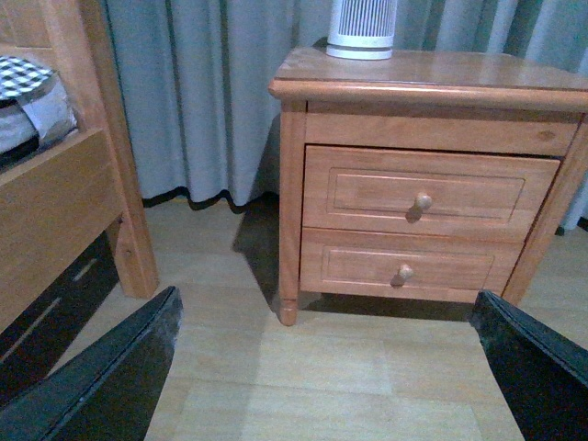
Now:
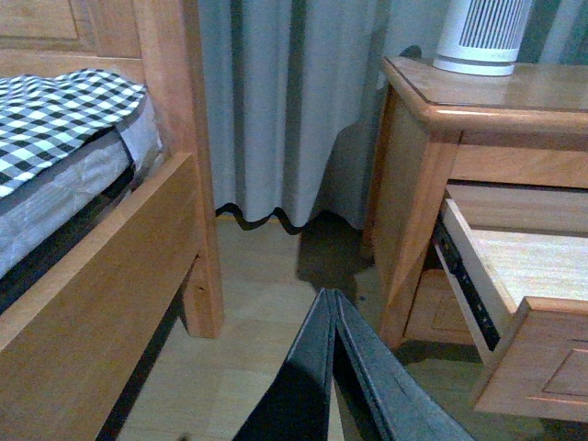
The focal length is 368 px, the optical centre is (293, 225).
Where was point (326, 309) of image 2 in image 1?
on the gripper
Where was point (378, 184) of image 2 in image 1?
hidden
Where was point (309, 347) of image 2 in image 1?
on the gripper
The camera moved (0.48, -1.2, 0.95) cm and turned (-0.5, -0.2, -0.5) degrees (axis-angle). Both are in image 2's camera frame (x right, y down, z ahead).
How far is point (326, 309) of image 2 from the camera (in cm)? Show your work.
Match in image 1: it moves with the camera, so can't triangulate
Estimated depth ~ 8.8 cm
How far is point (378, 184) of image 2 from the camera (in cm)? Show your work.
Match in image 1: hidden, so can't triangulate
Estimated depth ~ 79.5 cm
